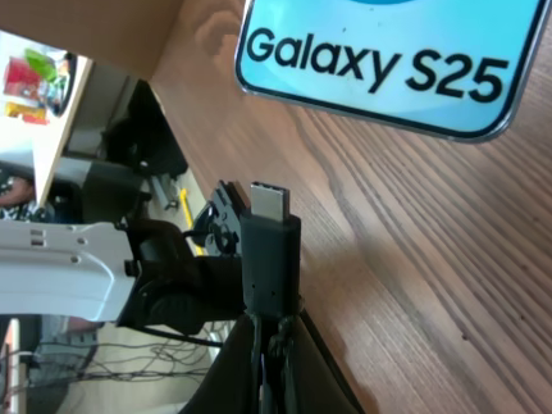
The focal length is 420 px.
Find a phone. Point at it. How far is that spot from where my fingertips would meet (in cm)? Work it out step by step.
Where the fingertips would meet: pixel (270, 334), depth ≈ 9.5 cm
Phone: pixel (391, 36), depth ≈ 9.0 cm
Forward = object depth − fingertip depth = 9.0 − 9.5 = -0.5 cm
Right of the fingertips ≈ 2.6 cm
Down from the fingertips ≈ -6.7 cm
Distance = √(forward² + right² + down²) = √((-0.5)² + 2.6² + (-6.7)²) = 7.2 cm
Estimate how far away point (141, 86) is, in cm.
227.5
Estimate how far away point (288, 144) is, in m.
0.452
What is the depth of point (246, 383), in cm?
6.3
